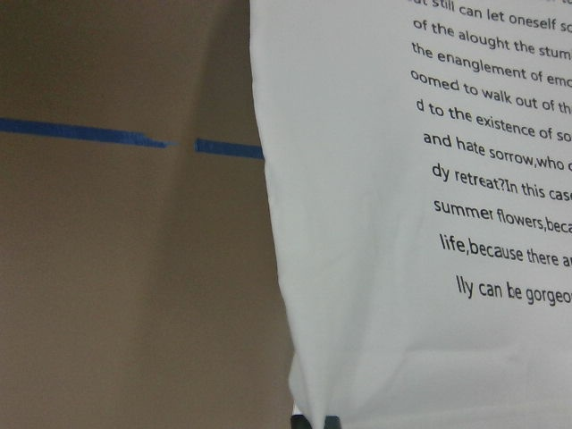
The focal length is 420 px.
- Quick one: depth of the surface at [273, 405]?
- It's roughly 31.5 centimeters from the lens.
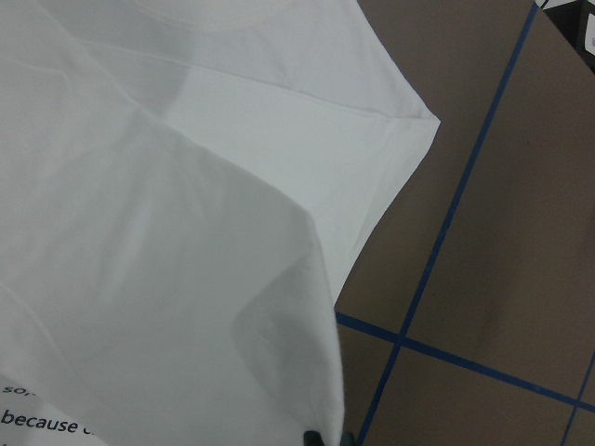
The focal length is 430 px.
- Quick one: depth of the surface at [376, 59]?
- It's roughly 38.0 centimeters from the lens.
